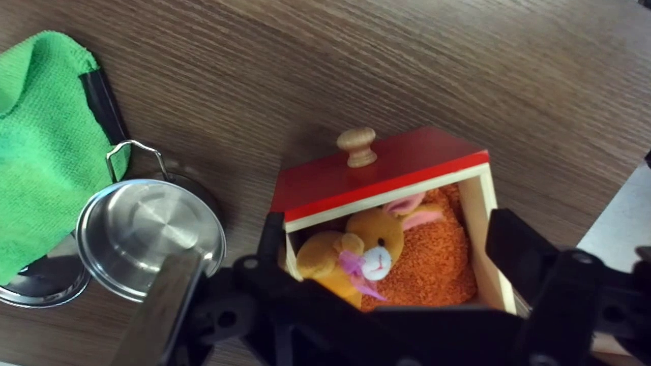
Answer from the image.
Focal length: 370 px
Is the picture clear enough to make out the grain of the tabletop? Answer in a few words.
Yes, the grain is visible
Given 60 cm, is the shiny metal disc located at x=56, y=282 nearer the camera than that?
Yes
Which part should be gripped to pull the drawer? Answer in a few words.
The round knob on its front
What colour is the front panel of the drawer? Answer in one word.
Red
